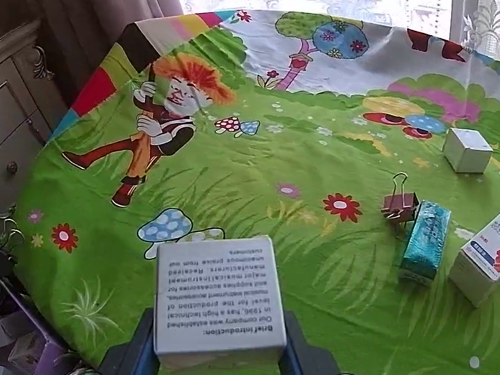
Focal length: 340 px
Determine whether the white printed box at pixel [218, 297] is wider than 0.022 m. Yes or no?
yes

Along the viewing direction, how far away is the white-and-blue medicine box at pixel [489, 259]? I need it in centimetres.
That's 19.7 cm.

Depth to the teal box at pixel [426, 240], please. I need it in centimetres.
23.5 cm, roughly.

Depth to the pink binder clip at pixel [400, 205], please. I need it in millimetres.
The depth is 271 mm.

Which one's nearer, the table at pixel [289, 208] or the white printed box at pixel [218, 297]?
The white printed box is nearer.

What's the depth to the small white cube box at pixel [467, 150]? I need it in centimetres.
Roughly 28.2 cm from the viewpoint.

